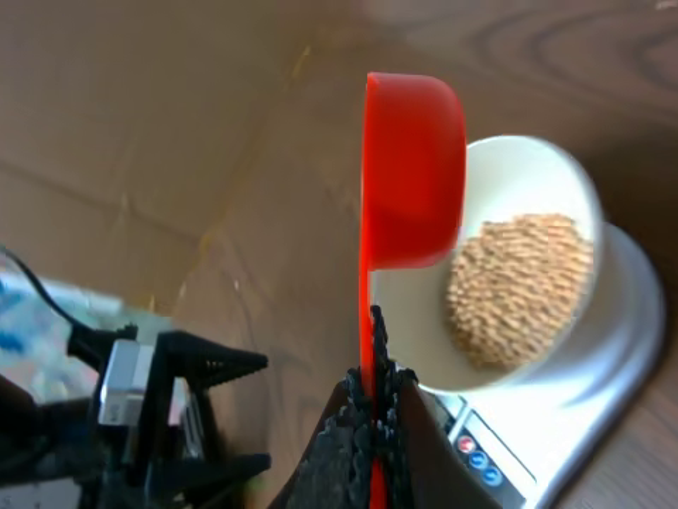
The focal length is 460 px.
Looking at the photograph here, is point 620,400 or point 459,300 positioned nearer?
point 620,400

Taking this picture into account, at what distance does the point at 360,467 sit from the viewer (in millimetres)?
68

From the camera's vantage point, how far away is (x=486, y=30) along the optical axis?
1.661 ft

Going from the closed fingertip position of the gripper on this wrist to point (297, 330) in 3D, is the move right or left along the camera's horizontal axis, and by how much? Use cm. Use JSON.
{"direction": "left", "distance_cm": 5.8}

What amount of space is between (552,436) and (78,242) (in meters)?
0.949

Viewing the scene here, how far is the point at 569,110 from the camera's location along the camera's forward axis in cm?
37.9

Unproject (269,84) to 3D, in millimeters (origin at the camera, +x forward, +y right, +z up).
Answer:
(940, -141, 348)

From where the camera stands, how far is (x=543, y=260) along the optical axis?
11.86 inches

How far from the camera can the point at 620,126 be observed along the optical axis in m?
0.336

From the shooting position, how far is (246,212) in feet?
2.958

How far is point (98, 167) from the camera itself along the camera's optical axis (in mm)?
898

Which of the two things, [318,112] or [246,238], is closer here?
[318,112]

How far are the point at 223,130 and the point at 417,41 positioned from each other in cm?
47.6

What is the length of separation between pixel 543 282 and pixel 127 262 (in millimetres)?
916

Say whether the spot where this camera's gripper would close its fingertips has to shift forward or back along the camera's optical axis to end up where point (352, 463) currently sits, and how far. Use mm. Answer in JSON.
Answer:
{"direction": "back", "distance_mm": 27}

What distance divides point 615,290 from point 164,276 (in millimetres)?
958

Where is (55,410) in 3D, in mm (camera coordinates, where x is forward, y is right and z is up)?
(343, -206, -114)

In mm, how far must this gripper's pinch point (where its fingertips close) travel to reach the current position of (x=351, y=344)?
418

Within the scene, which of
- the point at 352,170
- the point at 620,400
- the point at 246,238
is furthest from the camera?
the point at 246,238

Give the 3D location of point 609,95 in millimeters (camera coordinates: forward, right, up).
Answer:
(353, 217, 127)

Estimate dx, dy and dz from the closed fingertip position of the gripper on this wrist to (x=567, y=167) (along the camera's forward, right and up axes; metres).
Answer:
(0.149, 0.120, 0.082)

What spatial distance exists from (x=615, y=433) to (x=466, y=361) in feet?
0.326

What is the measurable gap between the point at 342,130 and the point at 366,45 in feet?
0.517

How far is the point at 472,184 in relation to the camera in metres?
0.329

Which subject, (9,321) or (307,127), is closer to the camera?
(307,127)

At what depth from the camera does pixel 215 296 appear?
0.883 metres

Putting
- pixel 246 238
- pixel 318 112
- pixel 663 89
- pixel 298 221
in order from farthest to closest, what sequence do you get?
pixel 246 238 > pixel 318 112 > pixel 298 221 > pixel 663 89
